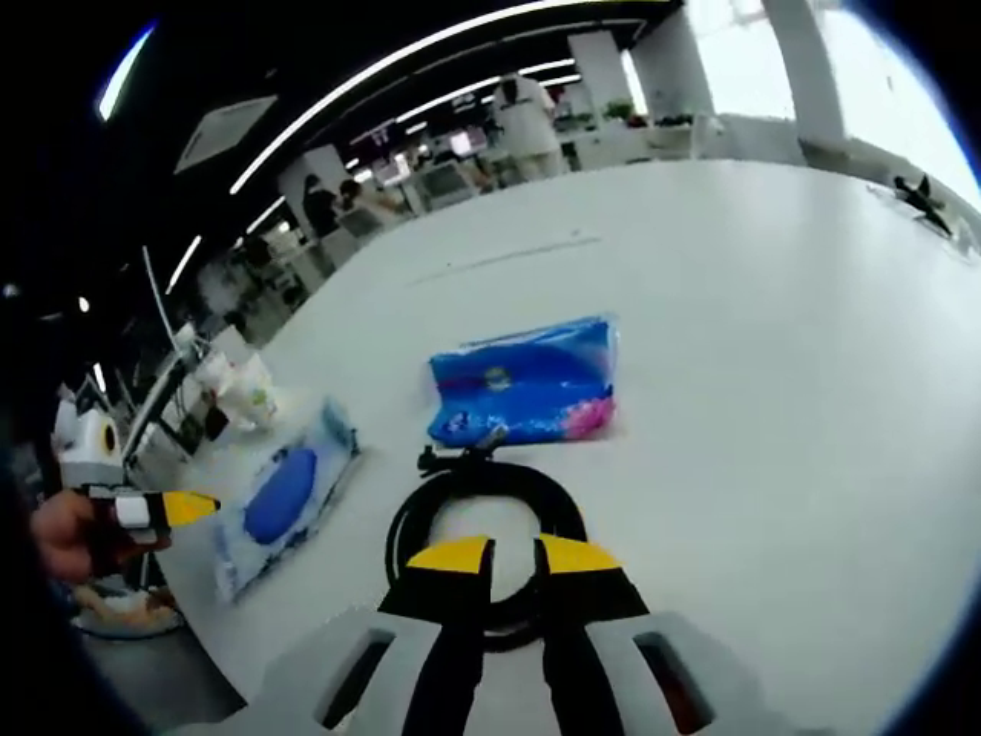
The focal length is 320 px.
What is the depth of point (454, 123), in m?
2.472
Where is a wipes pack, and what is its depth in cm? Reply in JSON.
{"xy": [284, 489], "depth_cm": 22.3}
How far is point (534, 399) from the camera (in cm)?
21.5
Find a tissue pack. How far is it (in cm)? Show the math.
Position in the image: (521, 381)
Edges: (436, 391), (614, 375)
Span in the image = √((614 - 436)² + (391 - 375)²) = 179 px
Real span ≈ 12.7 cm
Distance = focal length × real span / span in the image = 320 × 12.7 / 179 = 22.7 cm
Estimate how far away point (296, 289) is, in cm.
346.1
